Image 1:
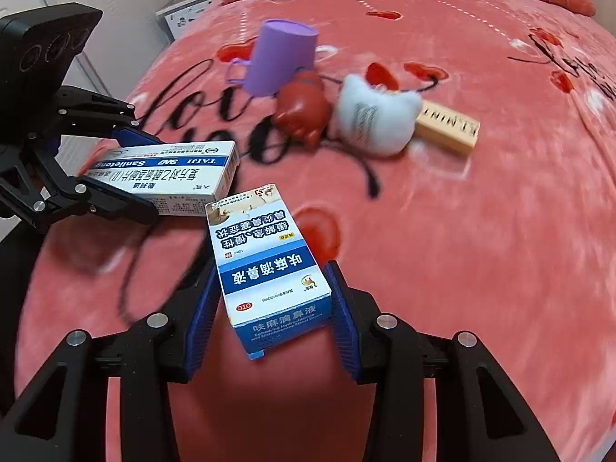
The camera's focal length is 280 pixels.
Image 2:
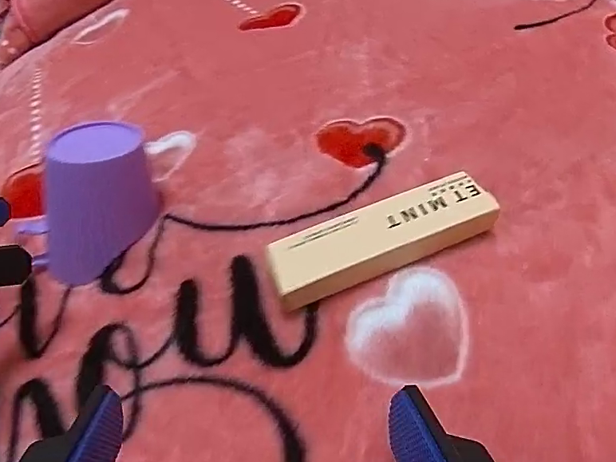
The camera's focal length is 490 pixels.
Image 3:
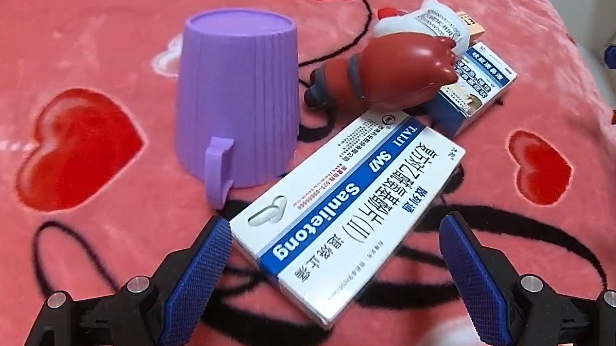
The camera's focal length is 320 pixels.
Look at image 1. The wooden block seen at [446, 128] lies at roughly 0.149 m from the camera.
